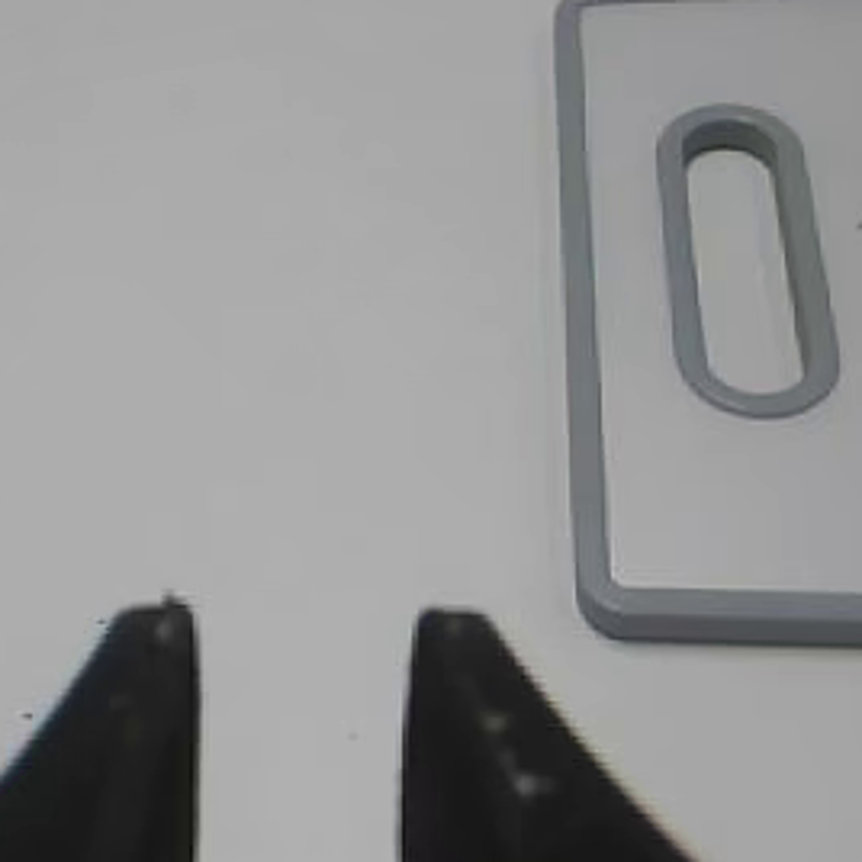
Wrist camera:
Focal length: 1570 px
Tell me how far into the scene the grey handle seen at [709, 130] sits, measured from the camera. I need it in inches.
18.4
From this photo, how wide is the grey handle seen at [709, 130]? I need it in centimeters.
4.1
